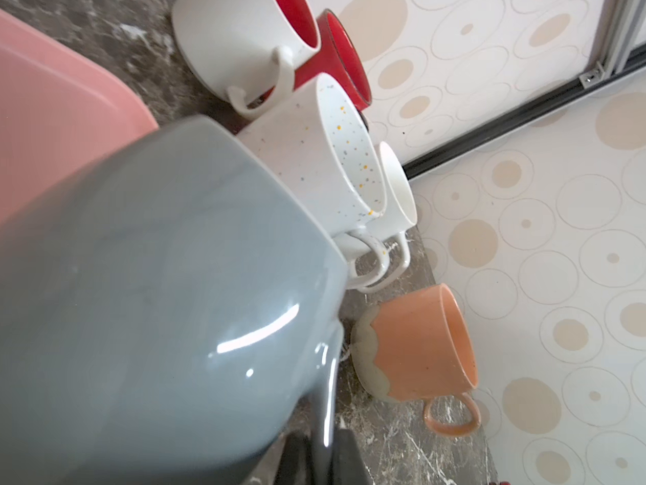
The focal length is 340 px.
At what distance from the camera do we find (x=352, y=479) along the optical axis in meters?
0.07

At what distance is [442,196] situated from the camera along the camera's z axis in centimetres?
83.3

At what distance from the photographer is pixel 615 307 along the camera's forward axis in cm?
65.2

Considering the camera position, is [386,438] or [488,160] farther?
[488,160]

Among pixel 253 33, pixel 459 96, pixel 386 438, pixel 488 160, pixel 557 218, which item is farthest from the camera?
pixel 488 160

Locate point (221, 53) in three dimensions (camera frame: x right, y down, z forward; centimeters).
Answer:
(-7.1, -12.3, 24.2)

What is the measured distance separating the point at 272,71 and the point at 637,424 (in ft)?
2.72

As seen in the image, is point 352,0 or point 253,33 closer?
point 253,33

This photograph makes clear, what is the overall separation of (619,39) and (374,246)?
64.5 cm

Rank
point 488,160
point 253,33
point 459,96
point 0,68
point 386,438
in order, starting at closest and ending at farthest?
point 0,68
point 253,33
point 386,438
point 459,96
point 488,160

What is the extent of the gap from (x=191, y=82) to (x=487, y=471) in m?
0.70

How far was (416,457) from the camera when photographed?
0.37 meters

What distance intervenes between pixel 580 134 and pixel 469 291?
14.47 inches

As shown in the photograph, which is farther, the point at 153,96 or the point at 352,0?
the point at 352,0

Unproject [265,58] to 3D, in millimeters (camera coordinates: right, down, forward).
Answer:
(-40, -119, 242)

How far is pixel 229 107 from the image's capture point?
28.7 centimetres

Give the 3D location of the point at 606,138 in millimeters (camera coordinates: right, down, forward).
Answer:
(555, -189, 685)

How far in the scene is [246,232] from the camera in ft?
0.20

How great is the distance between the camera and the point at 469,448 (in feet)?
1.79

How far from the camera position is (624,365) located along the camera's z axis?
638mm

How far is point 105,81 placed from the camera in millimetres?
174

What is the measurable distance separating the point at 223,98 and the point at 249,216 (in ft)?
0.79

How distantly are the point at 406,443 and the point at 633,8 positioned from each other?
2.114 feet
